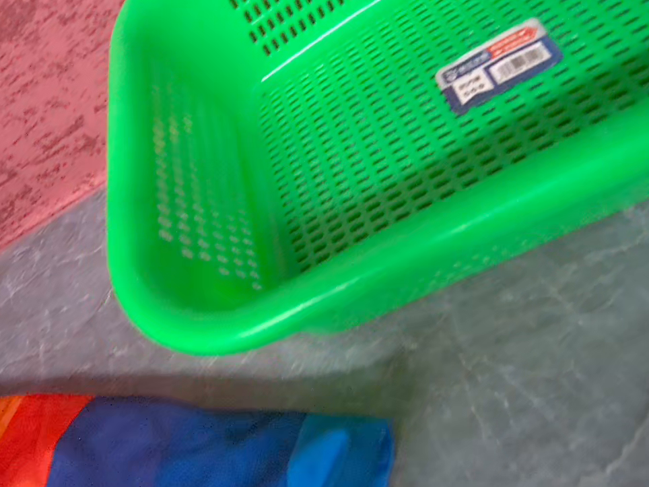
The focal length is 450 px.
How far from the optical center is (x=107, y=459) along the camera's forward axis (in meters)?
0.21

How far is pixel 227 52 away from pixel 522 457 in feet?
0.90

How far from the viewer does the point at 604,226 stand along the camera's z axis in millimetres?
210

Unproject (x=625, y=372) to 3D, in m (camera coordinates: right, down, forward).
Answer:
(0.111, 0.046, 0.183)

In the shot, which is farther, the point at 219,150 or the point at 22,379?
the point at 22,379

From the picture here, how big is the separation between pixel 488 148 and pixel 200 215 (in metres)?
0.15

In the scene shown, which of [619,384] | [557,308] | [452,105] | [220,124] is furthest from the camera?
[220,124]

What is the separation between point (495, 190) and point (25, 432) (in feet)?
0.87

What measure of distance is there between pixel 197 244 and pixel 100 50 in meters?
0.20

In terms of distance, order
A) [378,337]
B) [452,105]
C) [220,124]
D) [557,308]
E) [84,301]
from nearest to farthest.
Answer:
[557,308] → [378,337] → [452,105] → [220,124] → [84,301]

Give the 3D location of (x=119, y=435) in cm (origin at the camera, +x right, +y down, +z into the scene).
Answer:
(-10.5, 9.1, 21.5)

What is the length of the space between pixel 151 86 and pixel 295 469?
0.658 feet

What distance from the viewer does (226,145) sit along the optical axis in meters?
0.29

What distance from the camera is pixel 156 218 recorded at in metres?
0.19

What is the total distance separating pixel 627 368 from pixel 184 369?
0.21 meters

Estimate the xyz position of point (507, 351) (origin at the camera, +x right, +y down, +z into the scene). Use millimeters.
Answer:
(76, 43, 200)

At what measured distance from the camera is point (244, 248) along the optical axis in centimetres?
24.1

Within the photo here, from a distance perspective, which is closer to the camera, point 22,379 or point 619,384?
point 619,384

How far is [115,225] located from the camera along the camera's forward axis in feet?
0.60

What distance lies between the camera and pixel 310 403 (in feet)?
0.73

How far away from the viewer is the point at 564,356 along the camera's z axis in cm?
19.2

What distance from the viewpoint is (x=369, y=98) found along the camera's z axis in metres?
0.29

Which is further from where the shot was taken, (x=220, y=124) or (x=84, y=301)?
(x=84, y=301)
